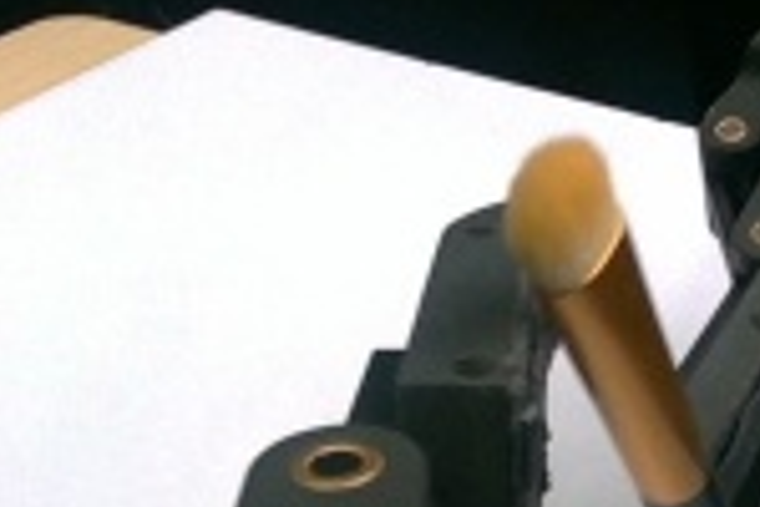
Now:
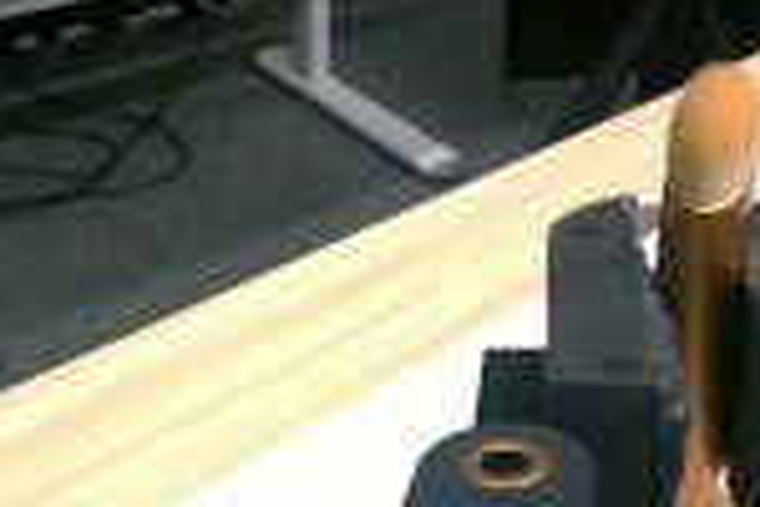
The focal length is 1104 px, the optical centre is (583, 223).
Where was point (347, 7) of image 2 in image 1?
out of view
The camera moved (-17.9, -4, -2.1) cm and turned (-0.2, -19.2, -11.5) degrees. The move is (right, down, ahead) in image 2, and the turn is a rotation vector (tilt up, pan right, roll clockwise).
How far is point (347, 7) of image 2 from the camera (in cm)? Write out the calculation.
Same point in image 1: out of view, so can't triangulate
Depth ≈ 226.0 cm
